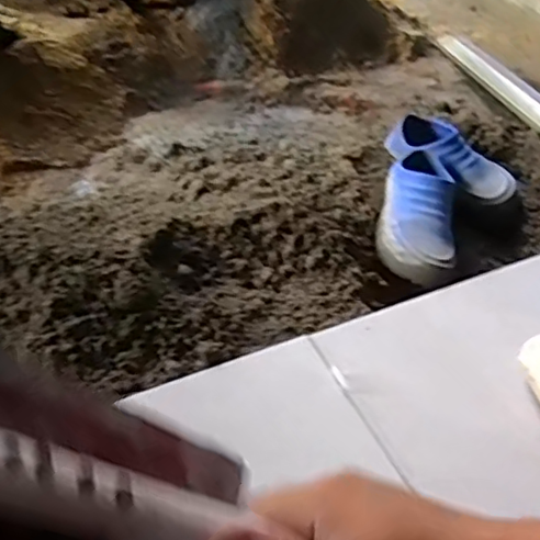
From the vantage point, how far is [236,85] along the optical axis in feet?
4.71

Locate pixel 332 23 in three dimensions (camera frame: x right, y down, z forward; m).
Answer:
(0.148, -0.590, 1.539)

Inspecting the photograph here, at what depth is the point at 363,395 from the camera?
0.79 metres

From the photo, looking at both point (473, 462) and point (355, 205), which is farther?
point (355, 205)

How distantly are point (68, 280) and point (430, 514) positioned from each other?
2.078 feet

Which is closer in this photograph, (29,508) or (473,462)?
(29,508)

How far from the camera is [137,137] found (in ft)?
4.20

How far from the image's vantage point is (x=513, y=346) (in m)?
0.87

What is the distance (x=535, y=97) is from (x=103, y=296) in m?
1.02

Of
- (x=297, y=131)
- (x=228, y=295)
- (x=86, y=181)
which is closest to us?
(x=228, y=295)

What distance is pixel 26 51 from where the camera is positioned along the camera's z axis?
1.21m

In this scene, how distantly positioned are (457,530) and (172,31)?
1.34m

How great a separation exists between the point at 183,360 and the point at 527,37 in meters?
1.41

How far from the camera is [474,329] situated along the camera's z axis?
880 millimetres

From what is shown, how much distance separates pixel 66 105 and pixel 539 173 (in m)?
0.89

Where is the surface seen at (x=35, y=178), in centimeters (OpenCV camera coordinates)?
(-41.6, -16.3, 116.5)

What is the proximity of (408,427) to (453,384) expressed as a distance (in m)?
0.09

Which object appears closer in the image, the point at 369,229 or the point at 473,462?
the point at 473,462

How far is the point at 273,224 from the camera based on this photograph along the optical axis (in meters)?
0.97

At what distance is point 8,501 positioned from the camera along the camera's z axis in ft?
0.94

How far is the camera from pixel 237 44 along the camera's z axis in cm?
145.8

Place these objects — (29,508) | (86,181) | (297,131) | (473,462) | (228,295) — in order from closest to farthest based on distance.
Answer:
(29,508) < (473,462) < (228,295) < (86,181) < (297,131)

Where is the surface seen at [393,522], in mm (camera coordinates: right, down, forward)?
(54, 111, 291)
